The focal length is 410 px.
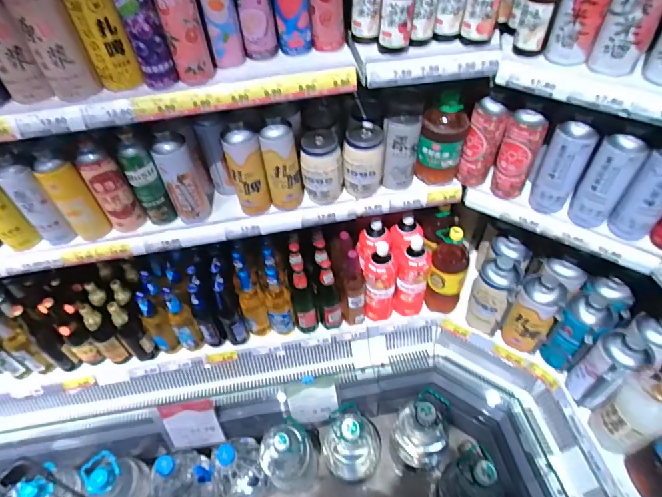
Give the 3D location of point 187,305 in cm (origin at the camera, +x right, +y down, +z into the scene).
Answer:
(-41.8, 16.7, 119.4)

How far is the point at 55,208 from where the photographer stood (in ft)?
3.13

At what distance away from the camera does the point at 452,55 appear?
834 mm

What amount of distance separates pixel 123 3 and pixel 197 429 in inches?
43.88

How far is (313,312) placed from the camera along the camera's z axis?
126.5 centimetres

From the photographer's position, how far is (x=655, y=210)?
3.032 feet

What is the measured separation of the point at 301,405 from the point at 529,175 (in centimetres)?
90.1

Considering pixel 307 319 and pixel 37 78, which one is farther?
pixel 307 319

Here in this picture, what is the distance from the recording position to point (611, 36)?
758 mm

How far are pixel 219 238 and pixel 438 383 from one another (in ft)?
2.79

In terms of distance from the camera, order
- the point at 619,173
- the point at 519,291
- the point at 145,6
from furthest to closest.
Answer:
the point at 519,291 → the point at 619,173 → the point at 145,6

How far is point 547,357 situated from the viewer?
130.4cm

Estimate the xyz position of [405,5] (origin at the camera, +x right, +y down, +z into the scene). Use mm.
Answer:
(132, -437, 747)

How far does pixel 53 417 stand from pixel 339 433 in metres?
0.89

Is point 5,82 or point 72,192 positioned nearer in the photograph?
point 5,82

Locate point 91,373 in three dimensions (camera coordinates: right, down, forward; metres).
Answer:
(-0.759, 0.395, 1.293)

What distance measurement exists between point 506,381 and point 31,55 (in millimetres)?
1548

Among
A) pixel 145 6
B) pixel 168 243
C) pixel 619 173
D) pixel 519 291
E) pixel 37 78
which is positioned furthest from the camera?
pixel 519 291

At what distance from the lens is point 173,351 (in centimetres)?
131.7

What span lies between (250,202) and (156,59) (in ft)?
1.25

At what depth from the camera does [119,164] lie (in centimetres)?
93.0

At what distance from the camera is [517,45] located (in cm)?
86.5

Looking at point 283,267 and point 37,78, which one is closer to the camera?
point 37,78
